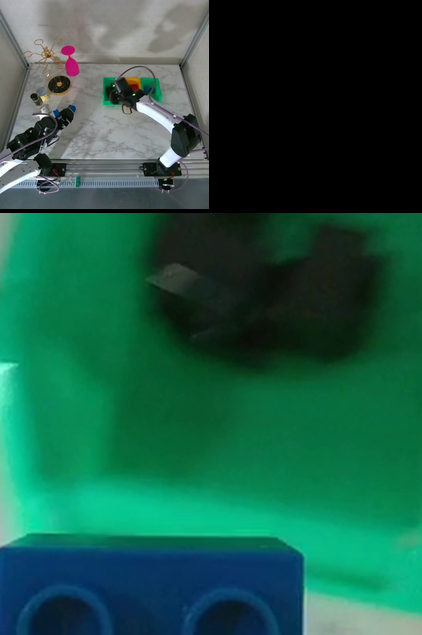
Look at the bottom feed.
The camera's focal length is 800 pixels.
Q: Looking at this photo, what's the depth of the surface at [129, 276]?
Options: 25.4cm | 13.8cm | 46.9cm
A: 25.4cm
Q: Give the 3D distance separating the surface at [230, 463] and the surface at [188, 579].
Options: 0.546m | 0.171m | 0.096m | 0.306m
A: 0.171m
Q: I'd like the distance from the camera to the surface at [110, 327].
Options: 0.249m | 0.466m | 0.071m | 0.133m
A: 0.249m
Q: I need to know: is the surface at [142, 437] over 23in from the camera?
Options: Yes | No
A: No
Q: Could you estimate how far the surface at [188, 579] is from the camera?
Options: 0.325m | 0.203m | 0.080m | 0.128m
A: 0.080m
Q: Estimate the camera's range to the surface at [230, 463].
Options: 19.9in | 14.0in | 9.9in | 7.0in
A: 9.9in
